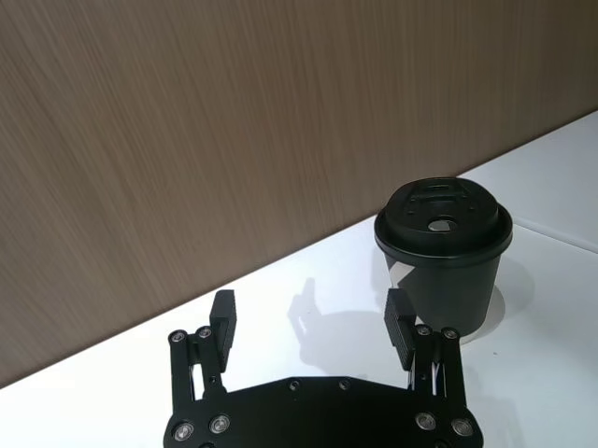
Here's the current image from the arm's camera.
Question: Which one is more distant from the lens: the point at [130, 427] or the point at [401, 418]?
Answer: the point at [130, 427]

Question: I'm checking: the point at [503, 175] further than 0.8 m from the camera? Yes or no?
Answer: no

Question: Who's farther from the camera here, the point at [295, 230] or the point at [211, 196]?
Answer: the point at [295, 230]

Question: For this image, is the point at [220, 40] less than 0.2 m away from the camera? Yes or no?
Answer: no

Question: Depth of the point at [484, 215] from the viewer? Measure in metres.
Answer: around 0.231 m

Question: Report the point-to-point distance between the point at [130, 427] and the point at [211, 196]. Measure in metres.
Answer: around 0.206 m

